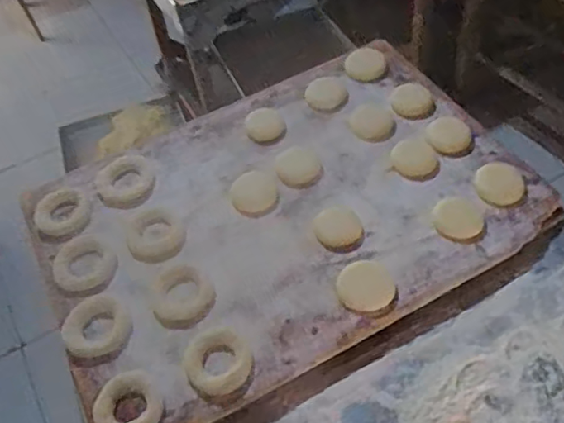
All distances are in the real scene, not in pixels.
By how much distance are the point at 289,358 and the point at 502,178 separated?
1.161 ft

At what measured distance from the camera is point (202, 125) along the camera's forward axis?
850mm

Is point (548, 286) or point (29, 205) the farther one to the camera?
point (29, 205)

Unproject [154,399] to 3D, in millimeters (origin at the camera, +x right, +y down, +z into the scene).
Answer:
(-134, 197, 603)

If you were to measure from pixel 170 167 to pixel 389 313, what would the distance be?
0.376m

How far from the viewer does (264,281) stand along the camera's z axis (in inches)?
26.76

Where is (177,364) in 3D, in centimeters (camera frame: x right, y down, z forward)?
(-11.3, 16.6, 62.4)

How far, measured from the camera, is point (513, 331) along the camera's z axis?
63.5cm

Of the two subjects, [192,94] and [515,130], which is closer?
[515,130]

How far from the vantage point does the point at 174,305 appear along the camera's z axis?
0.676 meters

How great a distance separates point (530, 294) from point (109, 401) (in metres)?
0.480

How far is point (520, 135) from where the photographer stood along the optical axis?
188.4 centimetres

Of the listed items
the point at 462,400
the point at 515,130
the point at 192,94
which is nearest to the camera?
the point at 462,400

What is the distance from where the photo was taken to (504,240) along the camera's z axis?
677 mm

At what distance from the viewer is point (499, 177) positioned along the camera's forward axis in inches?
28.69

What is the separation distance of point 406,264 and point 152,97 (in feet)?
6.903

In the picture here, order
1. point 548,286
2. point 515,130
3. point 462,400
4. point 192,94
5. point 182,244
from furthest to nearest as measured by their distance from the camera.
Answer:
point 192,94 → point 515,130 → point 182,244 → point 548,286 → point 462,400

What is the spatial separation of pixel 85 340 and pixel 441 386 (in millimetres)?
397

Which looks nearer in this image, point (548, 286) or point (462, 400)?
point (462, 400)

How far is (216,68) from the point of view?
2269 millimetres

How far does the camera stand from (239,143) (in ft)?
2.700

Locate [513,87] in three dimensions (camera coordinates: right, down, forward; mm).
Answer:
(755, -402, 1873)

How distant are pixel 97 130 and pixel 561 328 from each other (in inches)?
86.93
